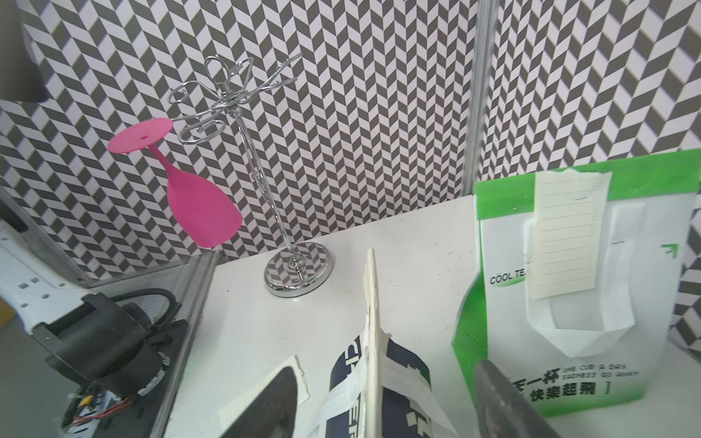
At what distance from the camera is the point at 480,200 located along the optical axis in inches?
8.26

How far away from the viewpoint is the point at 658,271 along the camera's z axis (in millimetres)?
209

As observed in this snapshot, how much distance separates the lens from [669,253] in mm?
204

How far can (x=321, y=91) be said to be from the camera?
55.0 cm

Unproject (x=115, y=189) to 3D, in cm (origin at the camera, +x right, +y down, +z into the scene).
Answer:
(-48.0, -5.4, 56.5)

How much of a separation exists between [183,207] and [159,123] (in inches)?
4.34

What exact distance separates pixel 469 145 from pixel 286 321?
591 millimetres

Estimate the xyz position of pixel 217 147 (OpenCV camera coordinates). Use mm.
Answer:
(-277, -138, 566)

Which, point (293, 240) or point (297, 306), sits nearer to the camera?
point (297, 306)

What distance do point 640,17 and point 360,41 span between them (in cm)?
41.9

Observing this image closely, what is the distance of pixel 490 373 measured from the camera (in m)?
0.077

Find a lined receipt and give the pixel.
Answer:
[564, 234]

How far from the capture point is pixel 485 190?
208 millimetres

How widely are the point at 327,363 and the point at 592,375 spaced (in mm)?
327

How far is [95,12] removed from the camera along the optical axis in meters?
0.442

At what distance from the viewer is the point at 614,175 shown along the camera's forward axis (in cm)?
19.5

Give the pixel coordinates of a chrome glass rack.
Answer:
(259, 167)

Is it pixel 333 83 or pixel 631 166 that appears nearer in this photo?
pixel 631 166

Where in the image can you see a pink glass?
(192, 194)

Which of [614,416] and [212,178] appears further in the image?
[212,178]
